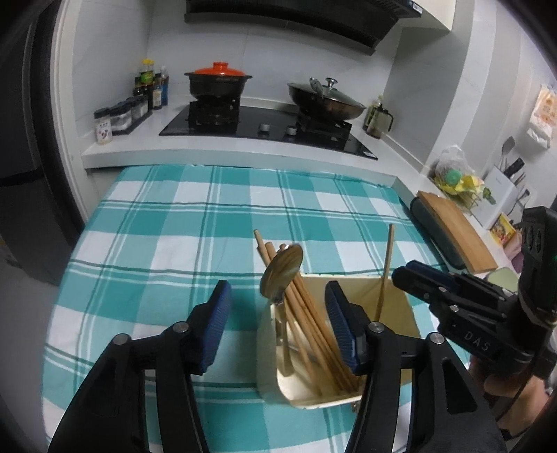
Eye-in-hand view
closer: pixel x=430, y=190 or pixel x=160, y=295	Pixel x=160, y=295.
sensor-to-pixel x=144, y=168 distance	48.6 centimeters.
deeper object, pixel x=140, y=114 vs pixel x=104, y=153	Pixel x=140, y=114.
